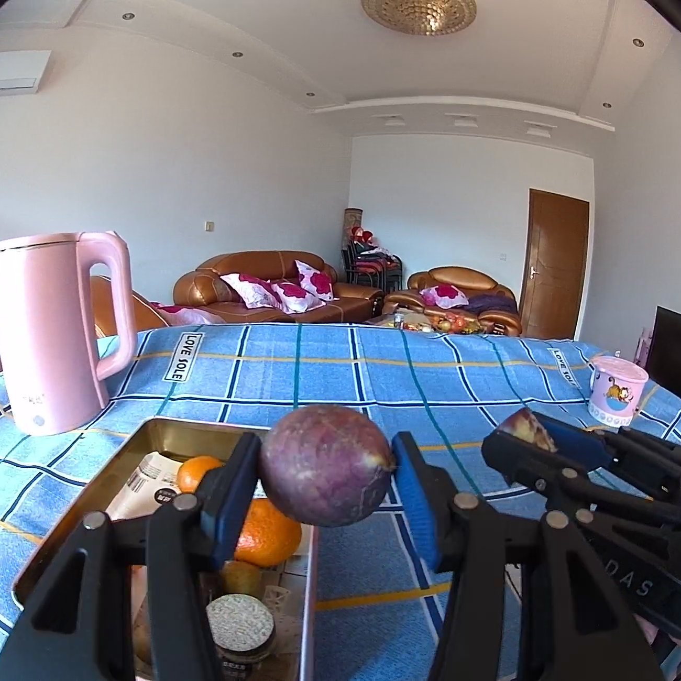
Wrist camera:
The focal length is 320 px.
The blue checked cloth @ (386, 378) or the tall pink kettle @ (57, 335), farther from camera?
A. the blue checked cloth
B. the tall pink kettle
A. the blue checked cloth

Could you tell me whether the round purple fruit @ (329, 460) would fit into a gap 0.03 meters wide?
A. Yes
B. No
B. No

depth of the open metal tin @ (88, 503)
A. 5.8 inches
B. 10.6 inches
A. 5.8 inches

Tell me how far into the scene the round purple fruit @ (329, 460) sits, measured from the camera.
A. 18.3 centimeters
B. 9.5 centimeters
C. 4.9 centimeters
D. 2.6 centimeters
B. 9.5 centimeters

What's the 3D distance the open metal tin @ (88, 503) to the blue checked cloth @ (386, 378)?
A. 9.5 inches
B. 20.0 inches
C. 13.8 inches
C. 13.8 inches

